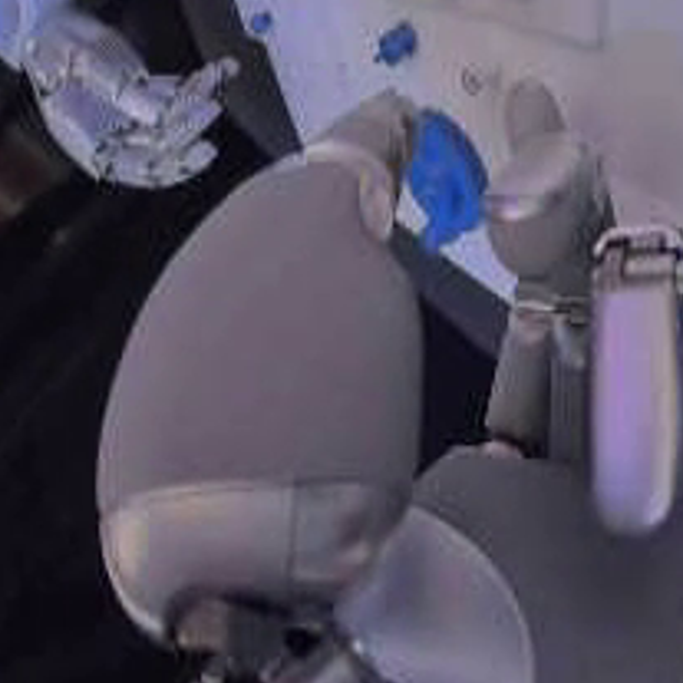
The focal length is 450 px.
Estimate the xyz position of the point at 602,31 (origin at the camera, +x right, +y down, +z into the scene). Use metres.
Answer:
(0.077, -0.074, 0.104)

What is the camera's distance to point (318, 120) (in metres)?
0.360

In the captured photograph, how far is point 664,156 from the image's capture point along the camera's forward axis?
0.372ft

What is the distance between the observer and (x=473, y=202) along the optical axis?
0.684 ft

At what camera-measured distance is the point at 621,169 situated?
13.4 cm

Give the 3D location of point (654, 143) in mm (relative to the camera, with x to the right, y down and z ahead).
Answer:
(101, -49, 114)

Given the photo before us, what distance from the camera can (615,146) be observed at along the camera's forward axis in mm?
130

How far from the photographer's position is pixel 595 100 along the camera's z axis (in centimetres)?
12.4

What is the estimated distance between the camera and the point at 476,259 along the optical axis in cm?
27.1

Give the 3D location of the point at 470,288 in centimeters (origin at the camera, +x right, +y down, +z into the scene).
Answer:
(9.3, -3.0, 31.7)

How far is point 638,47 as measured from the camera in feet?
0.321

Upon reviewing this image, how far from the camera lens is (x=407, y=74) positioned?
208 mm
